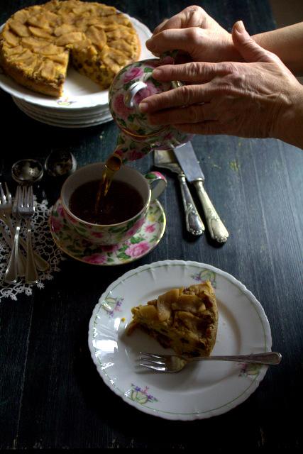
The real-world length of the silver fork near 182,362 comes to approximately 155 mm.
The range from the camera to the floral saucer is 893 mm.
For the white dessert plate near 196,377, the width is 200 mm.
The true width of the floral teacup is 99 mm.
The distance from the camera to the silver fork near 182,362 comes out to 803 mm.
